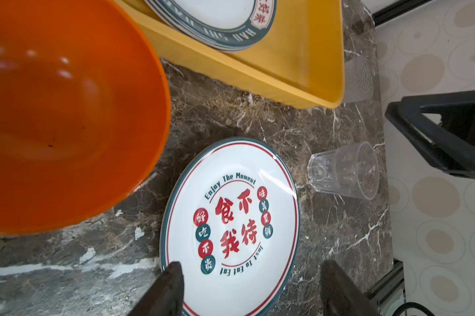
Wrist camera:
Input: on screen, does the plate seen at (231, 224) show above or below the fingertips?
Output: above
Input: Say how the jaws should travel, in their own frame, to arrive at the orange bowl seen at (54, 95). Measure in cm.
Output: left: 12.1; up: 5.4; forward: 7.8
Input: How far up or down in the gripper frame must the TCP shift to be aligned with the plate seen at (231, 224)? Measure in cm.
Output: down: 10.6
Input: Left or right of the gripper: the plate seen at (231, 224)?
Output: left
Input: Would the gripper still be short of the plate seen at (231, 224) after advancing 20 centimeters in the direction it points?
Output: no
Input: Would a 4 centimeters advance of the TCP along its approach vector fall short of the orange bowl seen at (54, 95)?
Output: yes
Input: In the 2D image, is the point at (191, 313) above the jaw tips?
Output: no
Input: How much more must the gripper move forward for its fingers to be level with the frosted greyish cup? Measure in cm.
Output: 22.2
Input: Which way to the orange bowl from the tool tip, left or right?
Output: left
